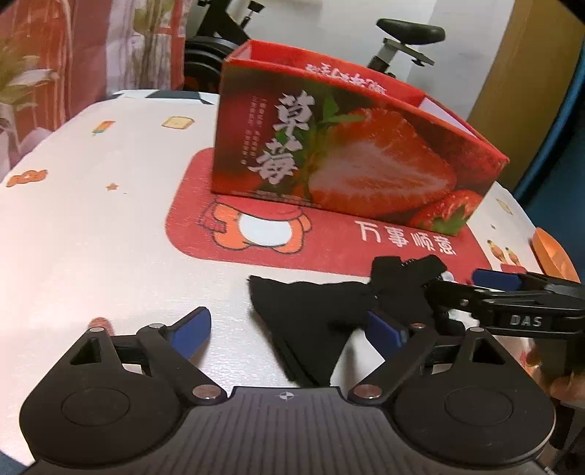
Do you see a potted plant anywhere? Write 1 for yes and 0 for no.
0
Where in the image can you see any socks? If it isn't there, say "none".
x=314, y=318
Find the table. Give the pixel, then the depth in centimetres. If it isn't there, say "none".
x=91, y=238, 18.3 cm
